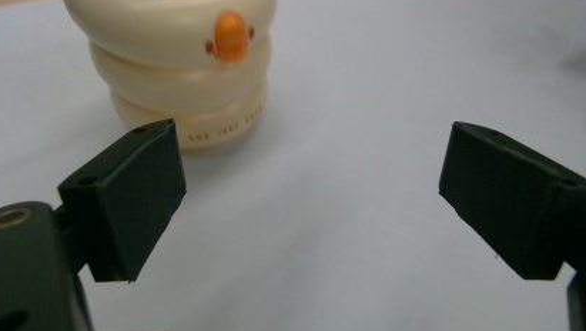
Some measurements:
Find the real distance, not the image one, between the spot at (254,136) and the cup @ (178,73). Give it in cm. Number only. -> 8.0
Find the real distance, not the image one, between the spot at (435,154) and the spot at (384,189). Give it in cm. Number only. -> 5.7
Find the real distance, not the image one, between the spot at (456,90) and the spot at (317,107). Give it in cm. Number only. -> 13.6
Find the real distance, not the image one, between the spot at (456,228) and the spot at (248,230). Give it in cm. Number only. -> 13.4
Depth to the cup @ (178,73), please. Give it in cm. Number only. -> 14.8
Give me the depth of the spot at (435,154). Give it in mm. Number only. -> 233
